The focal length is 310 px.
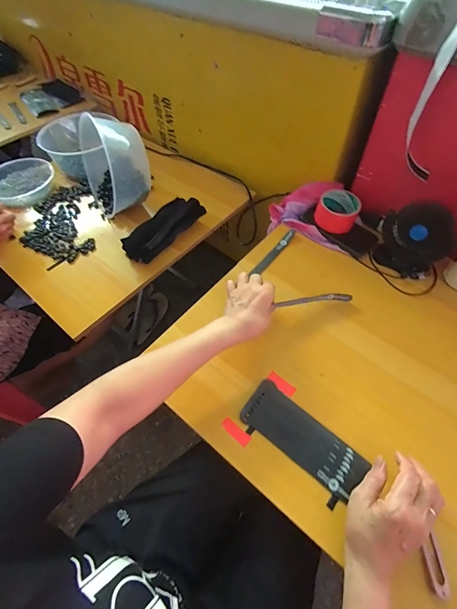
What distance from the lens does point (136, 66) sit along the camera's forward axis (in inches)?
36.48

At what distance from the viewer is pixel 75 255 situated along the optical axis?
2.443 feet

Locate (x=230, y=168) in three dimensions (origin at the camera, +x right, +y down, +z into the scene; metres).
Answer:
(0.008, -0.449, 1.021)

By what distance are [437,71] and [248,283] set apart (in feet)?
1.415

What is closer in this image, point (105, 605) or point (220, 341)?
point (105, 605)

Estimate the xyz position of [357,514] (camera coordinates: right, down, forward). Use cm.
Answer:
(15.1, 24.6, 36.1)

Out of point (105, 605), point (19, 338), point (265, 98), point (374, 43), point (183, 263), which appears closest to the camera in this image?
point (105, 605)

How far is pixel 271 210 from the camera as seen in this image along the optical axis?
789mm

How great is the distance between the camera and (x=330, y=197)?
697 millimetres

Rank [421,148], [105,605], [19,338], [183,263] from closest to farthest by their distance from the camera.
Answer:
[105,605]
[421,148]
[19,338]
[183,263]

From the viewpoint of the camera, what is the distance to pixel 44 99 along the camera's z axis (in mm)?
1165

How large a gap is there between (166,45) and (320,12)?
1.433 ft

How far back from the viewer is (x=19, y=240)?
2.504ft

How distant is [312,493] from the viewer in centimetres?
42.1

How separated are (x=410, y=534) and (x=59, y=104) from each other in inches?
61.39

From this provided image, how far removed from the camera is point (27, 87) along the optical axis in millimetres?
1290

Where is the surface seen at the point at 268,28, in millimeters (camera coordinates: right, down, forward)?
(74, -514, 574)

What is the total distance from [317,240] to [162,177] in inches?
19.88

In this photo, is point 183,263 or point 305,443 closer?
point 305,443

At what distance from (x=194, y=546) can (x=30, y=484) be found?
0.297 m

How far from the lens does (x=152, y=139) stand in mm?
1122

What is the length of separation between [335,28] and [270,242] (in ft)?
1.244

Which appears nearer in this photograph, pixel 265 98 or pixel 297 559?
pixel 297 559
